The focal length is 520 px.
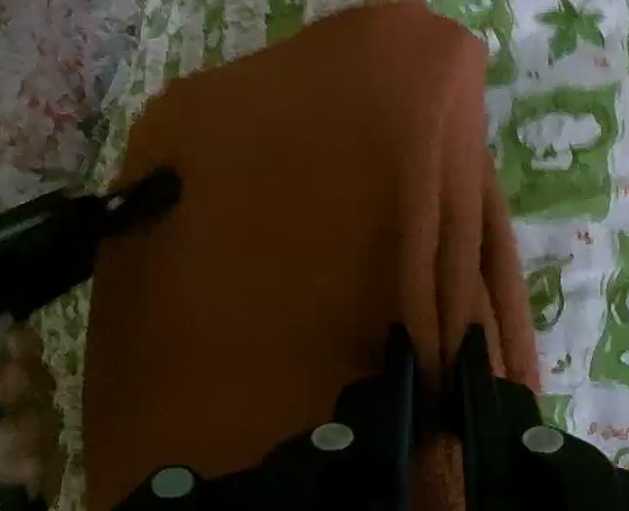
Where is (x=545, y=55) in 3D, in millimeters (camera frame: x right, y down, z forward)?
(75, -67, 151)

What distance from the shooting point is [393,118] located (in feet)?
0.424

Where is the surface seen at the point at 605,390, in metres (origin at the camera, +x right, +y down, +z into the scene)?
(0.076, 0.038, 0.120)

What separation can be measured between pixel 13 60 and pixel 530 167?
564mm

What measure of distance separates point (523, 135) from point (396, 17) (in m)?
0.056

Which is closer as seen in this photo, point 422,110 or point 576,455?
point 576,455

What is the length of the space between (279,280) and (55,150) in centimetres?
46.0

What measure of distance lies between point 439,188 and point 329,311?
42mm

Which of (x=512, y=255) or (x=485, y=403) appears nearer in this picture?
(x=485, y=403)

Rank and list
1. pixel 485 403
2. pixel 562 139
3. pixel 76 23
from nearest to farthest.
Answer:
pixel 485 403
pixel 562 139
pixel 76 23

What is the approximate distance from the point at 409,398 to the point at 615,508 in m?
0.044

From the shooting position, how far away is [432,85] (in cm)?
12.5

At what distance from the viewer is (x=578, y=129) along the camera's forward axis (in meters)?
0.139

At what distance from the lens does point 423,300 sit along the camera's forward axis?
0.112 metres

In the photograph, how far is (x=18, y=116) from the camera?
0.489 meters

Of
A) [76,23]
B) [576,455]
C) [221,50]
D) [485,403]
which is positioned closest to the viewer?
[576,455]

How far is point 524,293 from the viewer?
12.7 centimetres

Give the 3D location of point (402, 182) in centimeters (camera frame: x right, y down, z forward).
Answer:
(2.1, -1.8, 12.2)

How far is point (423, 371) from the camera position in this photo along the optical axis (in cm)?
10.7

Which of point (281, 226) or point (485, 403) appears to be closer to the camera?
point (485, 403)

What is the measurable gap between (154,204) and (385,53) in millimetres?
118

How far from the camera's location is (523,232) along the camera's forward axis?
0.147 metres

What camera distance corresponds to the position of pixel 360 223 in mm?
130
